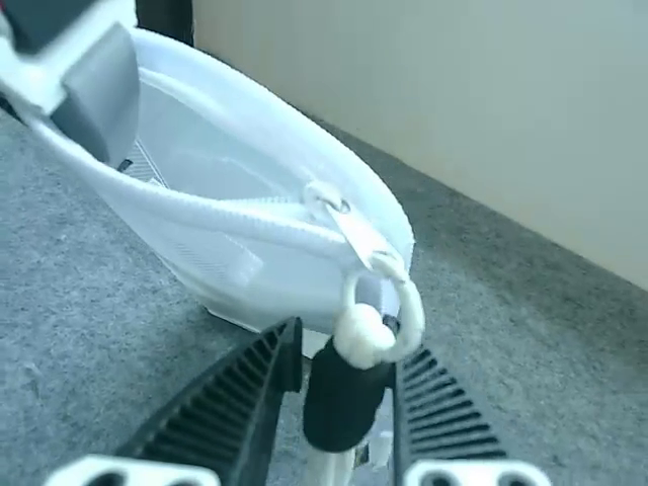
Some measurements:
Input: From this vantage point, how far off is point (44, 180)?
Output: 0.390 m.
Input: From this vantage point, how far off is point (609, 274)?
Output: 0.398 m.
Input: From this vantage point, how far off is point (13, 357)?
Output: 0.262 m.
